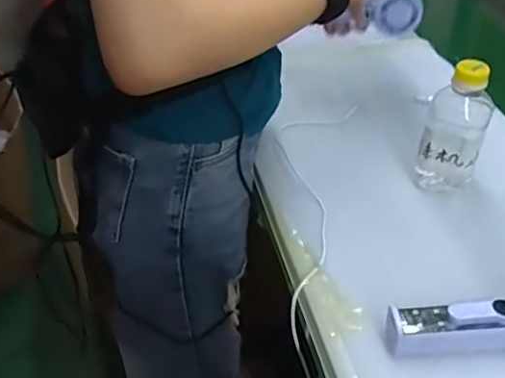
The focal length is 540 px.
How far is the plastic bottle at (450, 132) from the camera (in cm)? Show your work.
Edge pixels: (478, 59), (433, 189)
True span ≈ 14.2 cm
Span in the image = √((478 − 433)² + (189 − 59)²) = 138 px
Depth = focal length × true span / span in the image = 540 × 14.2 / 138 = 55.6 cm
